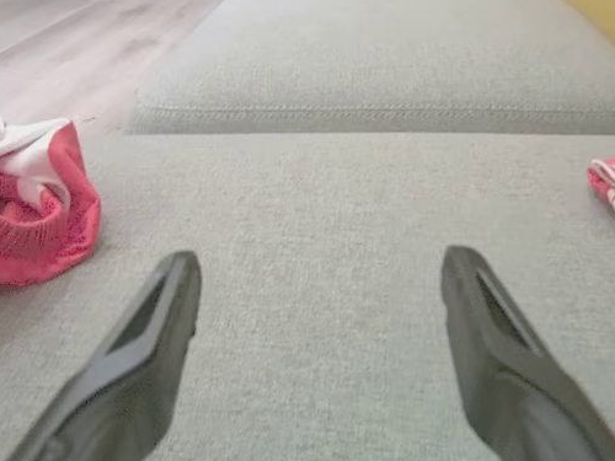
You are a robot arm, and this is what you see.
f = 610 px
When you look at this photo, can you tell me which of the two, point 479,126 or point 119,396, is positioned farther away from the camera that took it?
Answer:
Point 479,126.
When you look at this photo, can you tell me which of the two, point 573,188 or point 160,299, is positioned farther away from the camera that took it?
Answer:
Point 573,188.
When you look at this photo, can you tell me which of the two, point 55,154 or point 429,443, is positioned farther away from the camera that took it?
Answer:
Point 55,154.
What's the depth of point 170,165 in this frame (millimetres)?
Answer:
385 mm.
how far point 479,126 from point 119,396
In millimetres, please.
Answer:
547 mm.
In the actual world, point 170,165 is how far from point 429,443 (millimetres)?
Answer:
251 mm.
